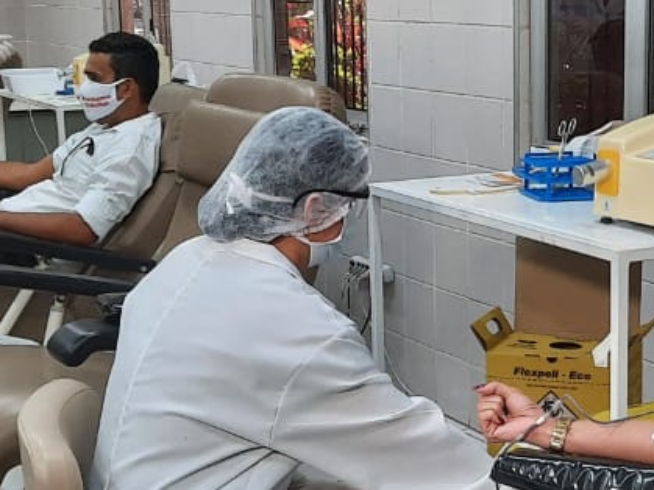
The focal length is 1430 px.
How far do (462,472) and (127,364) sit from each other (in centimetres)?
51

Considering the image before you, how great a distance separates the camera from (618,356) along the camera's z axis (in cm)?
236

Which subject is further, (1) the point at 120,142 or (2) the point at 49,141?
(2) the point at 49,141

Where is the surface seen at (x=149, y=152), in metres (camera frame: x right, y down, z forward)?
(-0.44, -0.23, 3.65)

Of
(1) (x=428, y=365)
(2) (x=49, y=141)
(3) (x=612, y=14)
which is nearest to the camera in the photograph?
(3) (x=612, y=14)

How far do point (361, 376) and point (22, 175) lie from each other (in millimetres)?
2296

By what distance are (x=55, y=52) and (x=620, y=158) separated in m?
5.38

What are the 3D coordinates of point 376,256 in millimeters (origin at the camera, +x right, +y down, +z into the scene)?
(111, 26, 3139)

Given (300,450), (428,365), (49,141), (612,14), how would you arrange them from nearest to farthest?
(300,450) → (612,14) → (428,365) → (49,141)

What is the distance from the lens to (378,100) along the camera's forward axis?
4.37m

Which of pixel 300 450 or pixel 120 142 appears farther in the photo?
pixel 120 142

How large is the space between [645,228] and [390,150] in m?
1.92

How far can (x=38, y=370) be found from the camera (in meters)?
2.78

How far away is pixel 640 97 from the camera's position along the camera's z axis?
342 centimetres

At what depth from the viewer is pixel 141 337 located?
208 centimetres

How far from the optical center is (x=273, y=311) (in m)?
2.01

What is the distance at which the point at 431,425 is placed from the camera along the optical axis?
208 centimetres

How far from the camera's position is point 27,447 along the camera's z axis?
6.66ft

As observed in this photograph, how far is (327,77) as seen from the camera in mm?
4948

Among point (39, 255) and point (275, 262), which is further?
point (39, 255)

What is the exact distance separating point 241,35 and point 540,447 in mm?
3436

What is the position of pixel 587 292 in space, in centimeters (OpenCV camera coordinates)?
(53, 10, 286)

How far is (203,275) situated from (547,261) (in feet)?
3.53
